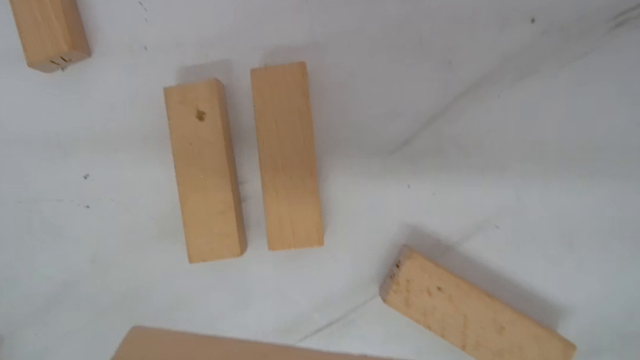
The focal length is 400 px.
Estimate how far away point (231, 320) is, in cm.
19.2
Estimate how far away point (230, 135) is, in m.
0.185
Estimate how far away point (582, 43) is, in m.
0.172
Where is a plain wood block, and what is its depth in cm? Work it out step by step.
Pixel: (201, 150)
Edge pixels: (175, 174), (235, 166)
Span in pixels = sqrt((235 - 175)^2 + (174 - 166)^2) = 61 px
Real span ≈ 2.7 cm
Depth = focal length * real span / span in pixels = 400 * 2.7 / 61 = 17.7 cm
